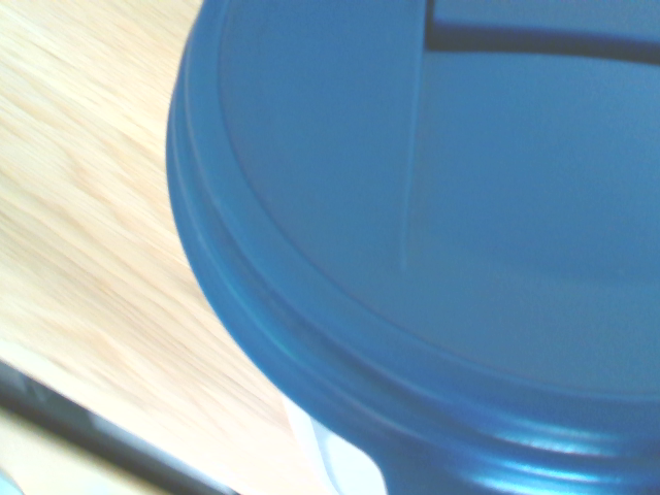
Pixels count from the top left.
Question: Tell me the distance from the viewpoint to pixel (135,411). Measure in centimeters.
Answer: 37.9cm, roughly.

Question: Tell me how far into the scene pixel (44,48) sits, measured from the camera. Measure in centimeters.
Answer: Close to 33.1cm.

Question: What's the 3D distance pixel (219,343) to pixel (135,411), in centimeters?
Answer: Roughly 6.7cm in a straight line.

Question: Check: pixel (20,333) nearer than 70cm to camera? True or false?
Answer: True.

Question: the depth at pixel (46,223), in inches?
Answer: Close to 13.9in.

